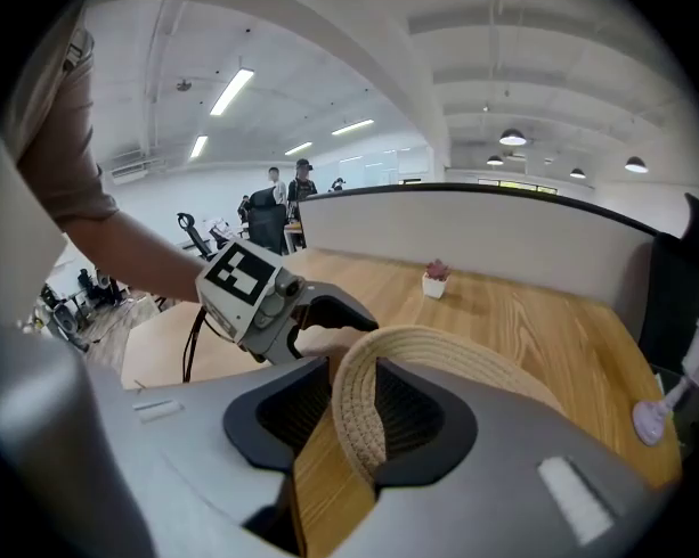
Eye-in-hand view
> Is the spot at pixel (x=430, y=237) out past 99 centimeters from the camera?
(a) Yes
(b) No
(b) No
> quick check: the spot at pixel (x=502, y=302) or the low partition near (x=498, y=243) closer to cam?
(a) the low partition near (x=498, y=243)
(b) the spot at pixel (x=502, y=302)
(b) the spot at pixel (x=502, y=302)
